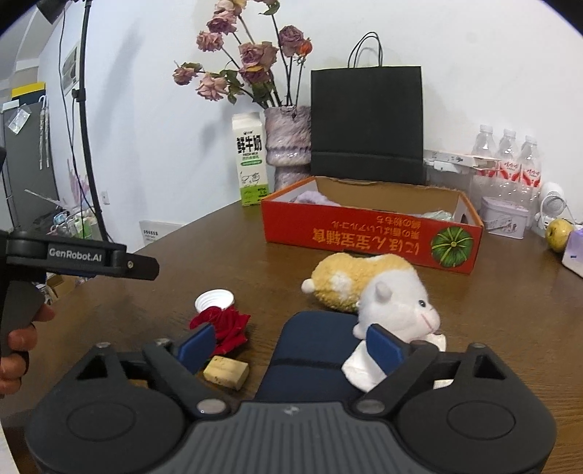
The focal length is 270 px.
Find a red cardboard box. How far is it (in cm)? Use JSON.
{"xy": [368, 236], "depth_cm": 35.4}
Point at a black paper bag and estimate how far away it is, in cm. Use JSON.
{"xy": [366, 123], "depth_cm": 49.1}
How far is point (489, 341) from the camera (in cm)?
20.2
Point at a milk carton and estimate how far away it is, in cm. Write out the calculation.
Location: (251, 160)
Endpoints: (236, 160), (265, 157)
Size in pixels = √((265 − 236)² + (160 − 157)²) = 29 px
Physical size ≈ 6.8 cm
Depth = focal length × physical size / size in pixels = 270 × 6.8 / 29 = 63.3 cm
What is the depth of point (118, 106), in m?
0.949
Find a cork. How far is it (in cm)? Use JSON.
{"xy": [225, 371], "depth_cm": 19.1}
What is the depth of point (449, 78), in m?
0.437
